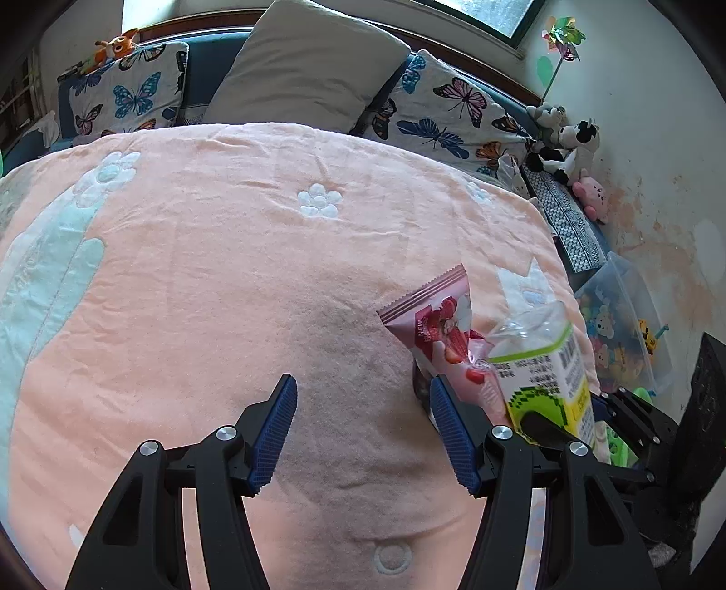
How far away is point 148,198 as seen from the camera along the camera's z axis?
18.7cm

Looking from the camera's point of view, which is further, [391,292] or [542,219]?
[542,219]

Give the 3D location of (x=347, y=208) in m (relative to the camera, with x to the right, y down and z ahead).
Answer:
(-0.013, -0.089, 0.237)

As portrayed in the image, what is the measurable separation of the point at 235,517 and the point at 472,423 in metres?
0.076

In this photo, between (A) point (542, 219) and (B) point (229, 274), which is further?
(A) point (542, 219)

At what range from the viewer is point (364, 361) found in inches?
7.01

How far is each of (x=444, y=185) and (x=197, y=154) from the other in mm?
284

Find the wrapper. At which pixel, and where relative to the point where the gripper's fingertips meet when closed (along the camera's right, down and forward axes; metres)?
[435,317], offset (0.045, -0.029, 0.037)

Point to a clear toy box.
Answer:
(622, 317)

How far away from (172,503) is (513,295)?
0.295 meters

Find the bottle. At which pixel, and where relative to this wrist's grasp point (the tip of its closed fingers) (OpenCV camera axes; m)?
[544, 363], offset (0.101, -0.005, -0.002)

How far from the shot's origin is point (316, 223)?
221 millimetres

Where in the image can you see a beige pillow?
[308, 68]

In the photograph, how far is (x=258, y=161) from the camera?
0.240 metres

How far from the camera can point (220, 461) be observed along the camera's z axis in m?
0.056

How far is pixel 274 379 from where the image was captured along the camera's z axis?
15.7 cm

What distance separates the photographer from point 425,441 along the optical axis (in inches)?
6.42

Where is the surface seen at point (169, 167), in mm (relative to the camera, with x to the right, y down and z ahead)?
(-198, -145, 209)

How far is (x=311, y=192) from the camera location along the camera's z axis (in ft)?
0.776

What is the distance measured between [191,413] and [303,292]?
0.109m

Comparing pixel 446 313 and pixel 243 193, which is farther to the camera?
pixel 243 193
